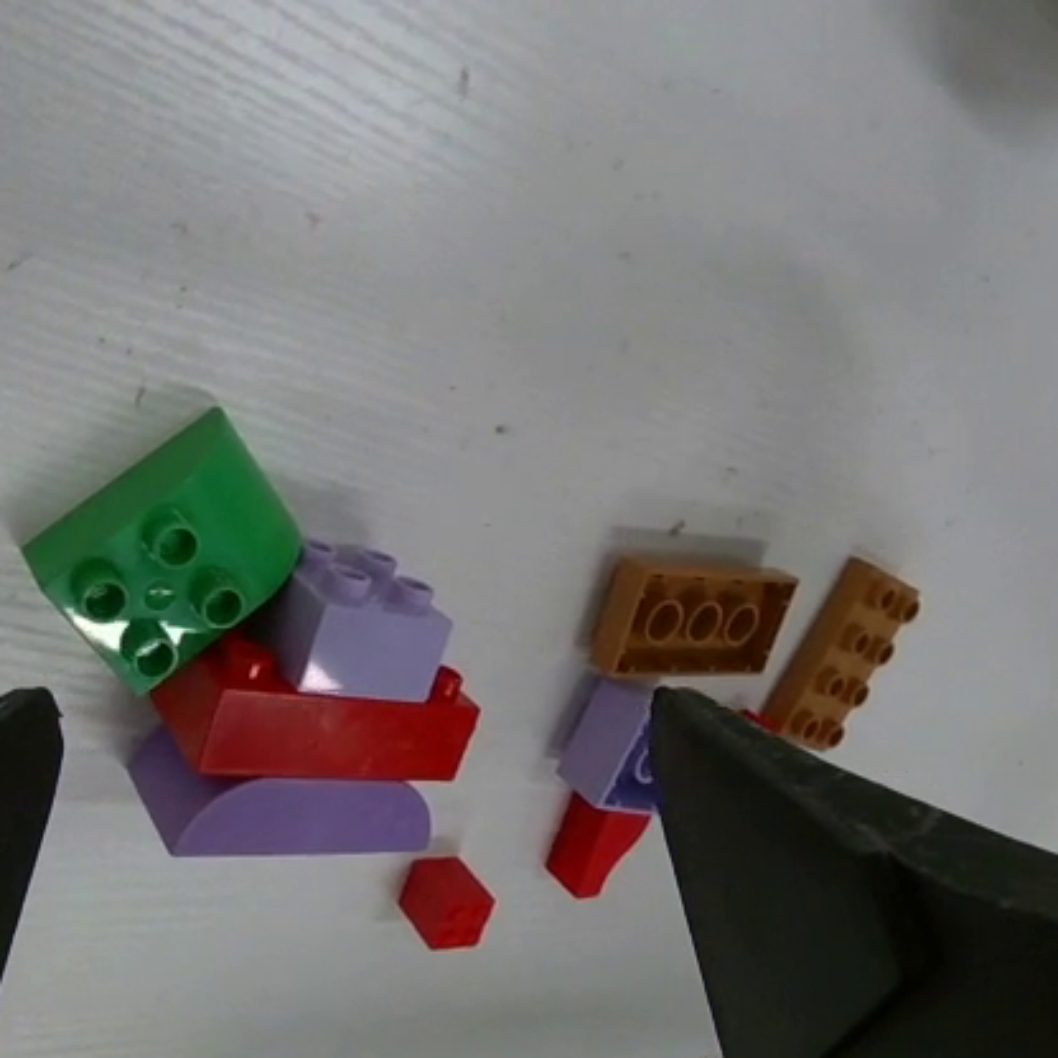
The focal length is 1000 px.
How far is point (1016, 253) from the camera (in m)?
0.295
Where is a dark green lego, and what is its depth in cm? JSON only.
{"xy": [184, 542], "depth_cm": 18.2}
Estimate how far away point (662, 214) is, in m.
0.228
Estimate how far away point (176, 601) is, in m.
0.187
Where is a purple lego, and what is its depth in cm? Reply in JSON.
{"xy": [202, 815], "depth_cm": 19.5}
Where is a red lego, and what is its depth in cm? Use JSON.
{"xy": [235, 715], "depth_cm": 18.9}
